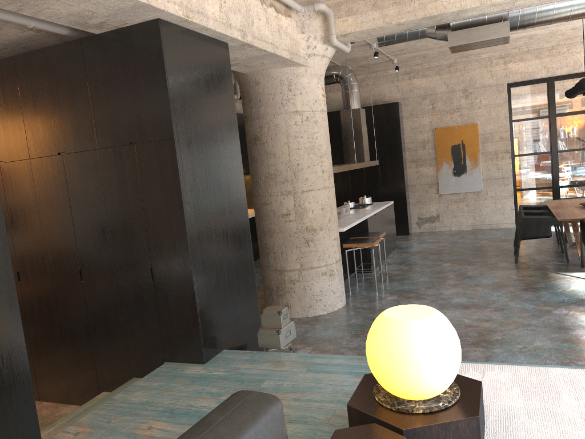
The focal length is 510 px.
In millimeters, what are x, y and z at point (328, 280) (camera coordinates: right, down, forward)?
(447, 761, 6341)

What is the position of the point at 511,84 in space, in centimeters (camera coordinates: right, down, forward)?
(472, -290, 1094)

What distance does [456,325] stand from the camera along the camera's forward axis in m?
5.42

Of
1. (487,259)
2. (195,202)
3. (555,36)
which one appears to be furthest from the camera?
(555,36)

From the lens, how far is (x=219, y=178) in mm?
4239

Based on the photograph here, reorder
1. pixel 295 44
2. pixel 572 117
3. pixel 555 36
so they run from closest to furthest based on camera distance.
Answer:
pixel 295 44, pixel 555 36, pixel 572 117

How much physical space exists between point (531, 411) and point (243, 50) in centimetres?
382

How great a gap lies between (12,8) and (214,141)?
1.66 m

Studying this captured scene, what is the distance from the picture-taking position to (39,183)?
13.9ft

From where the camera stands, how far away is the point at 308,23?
577 cm

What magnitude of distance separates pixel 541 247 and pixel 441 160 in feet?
11.0

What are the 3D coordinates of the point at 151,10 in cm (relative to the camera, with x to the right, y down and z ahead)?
(-95, -141, 342)

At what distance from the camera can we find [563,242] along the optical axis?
24.9 ft

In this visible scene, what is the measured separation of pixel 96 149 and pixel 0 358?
2069 mm

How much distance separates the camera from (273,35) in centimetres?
512

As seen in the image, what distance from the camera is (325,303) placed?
20.8 ft

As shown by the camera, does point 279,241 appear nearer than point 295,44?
No

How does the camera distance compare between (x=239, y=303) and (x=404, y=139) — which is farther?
(x=404, y=139)

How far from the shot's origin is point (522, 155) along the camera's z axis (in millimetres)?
11067

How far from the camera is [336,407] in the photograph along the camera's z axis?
297cm

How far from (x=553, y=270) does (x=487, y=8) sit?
383 cm

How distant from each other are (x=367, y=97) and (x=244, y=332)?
8.68 meters

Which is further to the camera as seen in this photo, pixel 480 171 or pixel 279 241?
pixel 480 171
